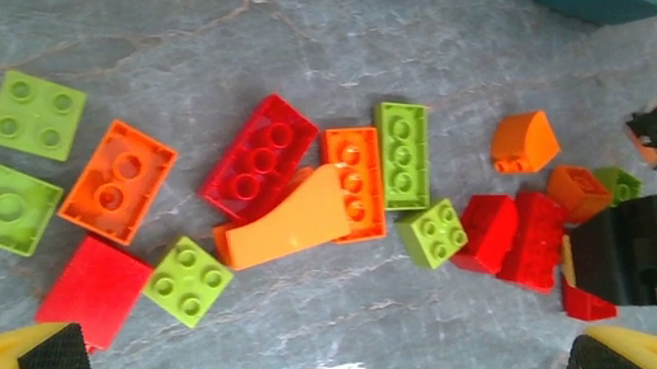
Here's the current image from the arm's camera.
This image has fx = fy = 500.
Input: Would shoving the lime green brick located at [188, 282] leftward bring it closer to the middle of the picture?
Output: no
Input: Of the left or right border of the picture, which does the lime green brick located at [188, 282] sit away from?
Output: right
